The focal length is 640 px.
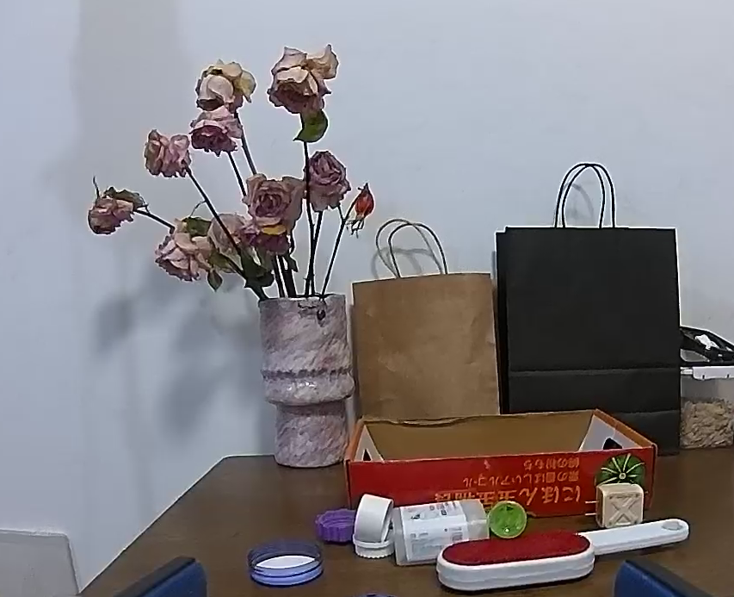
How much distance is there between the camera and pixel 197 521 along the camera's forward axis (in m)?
0.68

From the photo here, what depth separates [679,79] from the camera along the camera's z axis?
96.0 centimetres

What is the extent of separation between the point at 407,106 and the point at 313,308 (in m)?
0.37

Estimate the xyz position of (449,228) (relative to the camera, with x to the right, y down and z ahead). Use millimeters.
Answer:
(127, -110, 997)

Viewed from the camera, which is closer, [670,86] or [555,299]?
[555,299]

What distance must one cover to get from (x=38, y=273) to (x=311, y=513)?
70.8 centimetres

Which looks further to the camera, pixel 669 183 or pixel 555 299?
pixel 669 183

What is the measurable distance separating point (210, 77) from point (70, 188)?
419 millimetres

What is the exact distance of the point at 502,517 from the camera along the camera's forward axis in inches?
20.34

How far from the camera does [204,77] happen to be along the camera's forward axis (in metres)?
0.80

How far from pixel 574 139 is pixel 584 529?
634 mm

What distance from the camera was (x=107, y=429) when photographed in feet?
3.45

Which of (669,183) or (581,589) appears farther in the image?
(669,183)

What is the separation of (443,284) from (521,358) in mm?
158

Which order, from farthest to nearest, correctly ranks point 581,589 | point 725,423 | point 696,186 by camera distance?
1. point 696,186
2. point 725,423
3. point 581,589

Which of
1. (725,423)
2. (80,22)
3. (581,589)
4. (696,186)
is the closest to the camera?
(581,589)

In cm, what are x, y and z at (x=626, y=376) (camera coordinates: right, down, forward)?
(36.8, 10.3, 85.8)

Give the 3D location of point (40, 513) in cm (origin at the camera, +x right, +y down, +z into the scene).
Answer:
(-63.6, 38.5, 106.6)

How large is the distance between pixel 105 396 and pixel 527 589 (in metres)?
0.83

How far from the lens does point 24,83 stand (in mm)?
1057

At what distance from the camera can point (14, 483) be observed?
3.509 feet

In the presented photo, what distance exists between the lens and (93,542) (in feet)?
3.47

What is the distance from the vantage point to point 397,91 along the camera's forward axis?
3.283 ft
